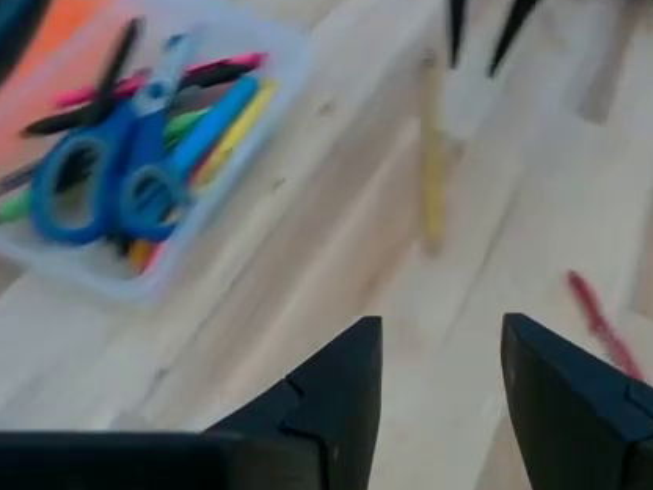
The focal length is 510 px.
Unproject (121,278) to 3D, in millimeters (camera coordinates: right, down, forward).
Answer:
(-109, 18, 292)

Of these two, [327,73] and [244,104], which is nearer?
[244,104]

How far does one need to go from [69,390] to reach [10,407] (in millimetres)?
25

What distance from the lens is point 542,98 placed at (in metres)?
0.389

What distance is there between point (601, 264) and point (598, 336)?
0.174ft

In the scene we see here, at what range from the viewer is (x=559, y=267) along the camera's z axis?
0.309 meters

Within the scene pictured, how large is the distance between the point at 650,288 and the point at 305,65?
0.292 meters

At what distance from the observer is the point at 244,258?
305mm

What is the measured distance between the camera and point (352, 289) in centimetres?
29.7

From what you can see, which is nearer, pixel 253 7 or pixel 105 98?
pixel 105 98

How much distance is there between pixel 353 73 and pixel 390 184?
0.108 metres

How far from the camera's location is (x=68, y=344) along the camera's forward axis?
0.907ft

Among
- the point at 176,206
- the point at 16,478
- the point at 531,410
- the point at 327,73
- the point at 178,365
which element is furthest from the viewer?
the point at 327,73

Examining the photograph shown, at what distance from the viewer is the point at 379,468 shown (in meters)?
0.247

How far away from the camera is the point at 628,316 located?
292mm

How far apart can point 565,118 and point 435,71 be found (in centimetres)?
11.0

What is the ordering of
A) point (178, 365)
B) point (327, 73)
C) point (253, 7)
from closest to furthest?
point (178, 365), point (327, 73), point (253, 7)

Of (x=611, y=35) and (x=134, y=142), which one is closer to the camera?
(x=134, y=142)

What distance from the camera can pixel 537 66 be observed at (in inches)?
16.09

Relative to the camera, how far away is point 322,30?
0.416 metres

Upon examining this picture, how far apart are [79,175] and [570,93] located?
0.358 m

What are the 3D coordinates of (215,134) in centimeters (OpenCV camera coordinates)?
(-6.6, -6.8, 32.6)

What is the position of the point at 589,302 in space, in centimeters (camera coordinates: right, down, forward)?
(16.3, 3.6, 29.5)
